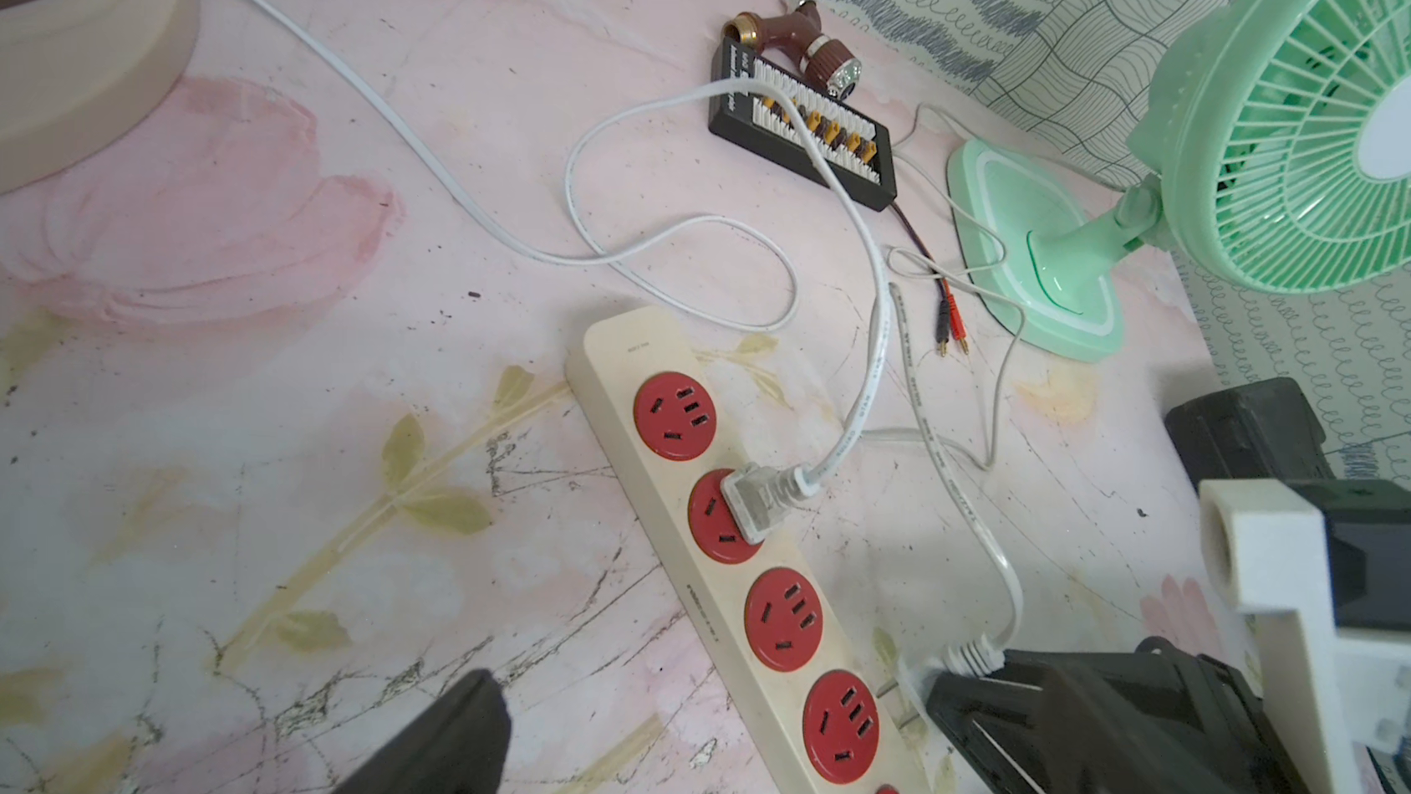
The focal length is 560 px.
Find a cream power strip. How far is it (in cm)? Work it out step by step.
Location: (844, 767)
Endpoints: (702, 638), (814, 580)
Apparent size = sqrt((814 - 702)^2 + (638 - 580)^2) = 126 px
Physical size: about 5.1 cm
Depth = focal length * physical size / apparent size = 560 * 5.1 / 126 = 22.7 cm
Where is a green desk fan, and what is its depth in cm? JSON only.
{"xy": [1357, 105], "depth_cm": 29.6}
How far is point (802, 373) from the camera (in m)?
0.326
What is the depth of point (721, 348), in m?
0.302
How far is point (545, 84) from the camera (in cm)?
30.6
